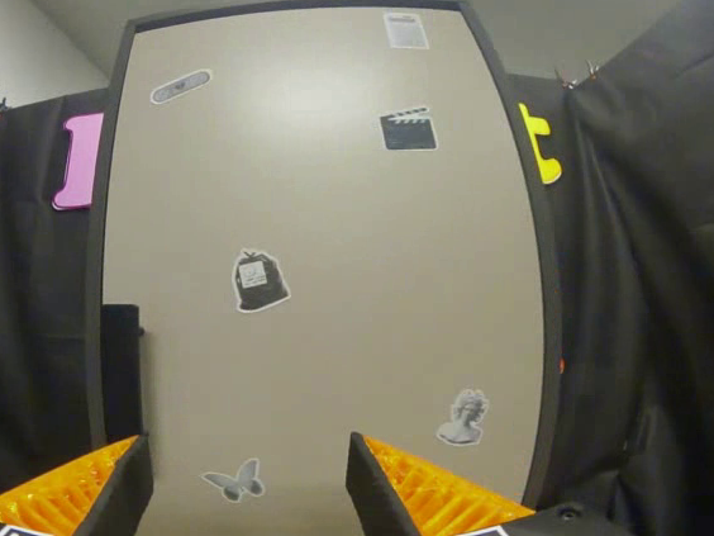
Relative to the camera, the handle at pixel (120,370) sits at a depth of 27.0 centimeters.
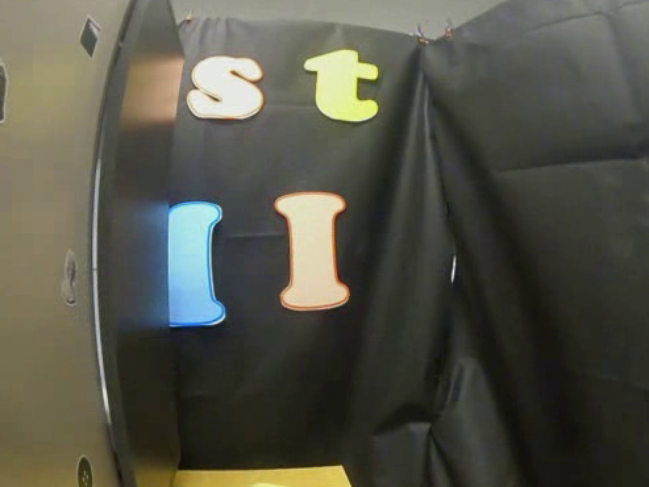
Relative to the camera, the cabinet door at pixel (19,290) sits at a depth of 18.3 centimeters.
